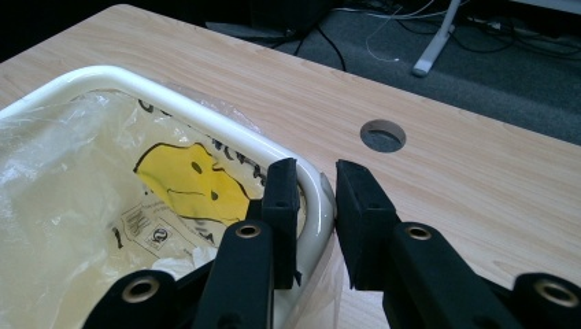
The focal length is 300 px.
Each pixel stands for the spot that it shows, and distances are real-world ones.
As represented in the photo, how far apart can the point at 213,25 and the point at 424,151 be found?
1.466 m

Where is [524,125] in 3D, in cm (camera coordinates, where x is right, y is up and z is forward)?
(94.4, 15.6, 119.1)

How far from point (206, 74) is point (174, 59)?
6.7 cm

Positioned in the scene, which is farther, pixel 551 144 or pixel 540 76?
pixel 540 76

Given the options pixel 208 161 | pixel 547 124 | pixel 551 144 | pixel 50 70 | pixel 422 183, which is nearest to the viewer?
pixel 208 161

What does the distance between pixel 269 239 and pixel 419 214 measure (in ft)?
0.790

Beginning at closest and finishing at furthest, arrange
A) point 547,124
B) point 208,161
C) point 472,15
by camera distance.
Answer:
point 208,161 → point 547,124 → point 472,15

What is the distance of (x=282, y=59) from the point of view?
1.397ft

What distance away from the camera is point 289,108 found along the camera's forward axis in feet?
1.187

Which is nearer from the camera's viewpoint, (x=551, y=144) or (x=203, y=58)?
(x=551, y=144)

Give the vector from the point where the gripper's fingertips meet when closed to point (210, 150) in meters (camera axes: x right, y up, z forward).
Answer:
(-0.049, 0.014, 0.039)

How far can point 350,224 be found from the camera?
82 mm

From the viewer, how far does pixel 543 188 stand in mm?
283

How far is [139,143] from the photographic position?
0.513 feet

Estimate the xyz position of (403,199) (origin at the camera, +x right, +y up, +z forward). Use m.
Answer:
(0.107, -0.033, 0.281)

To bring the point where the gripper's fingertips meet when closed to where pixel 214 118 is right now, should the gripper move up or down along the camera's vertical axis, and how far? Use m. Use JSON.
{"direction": "up", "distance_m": 0.025}

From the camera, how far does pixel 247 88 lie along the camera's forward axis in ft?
1.276

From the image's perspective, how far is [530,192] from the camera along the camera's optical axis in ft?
0.920

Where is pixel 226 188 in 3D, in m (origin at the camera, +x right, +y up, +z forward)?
(-0.034, -0.013, 0.161)

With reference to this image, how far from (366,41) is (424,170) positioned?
1474 millimetres

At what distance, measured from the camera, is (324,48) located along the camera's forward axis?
1.559m

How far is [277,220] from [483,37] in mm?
1953

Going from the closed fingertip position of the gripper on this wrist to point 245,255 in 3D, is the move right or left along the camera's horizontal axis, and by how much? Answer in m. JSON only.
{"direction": "left", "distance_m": 0.018}

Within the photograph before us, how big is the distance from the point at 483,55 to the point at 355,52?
24.98 inches

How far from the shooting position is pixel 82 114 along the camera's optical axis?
0.134 meters

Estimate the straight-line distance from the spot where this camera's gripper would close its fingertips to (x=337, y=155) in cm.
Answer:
20.9

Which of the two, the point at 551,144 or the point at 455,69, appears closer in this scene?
the point at 551,144
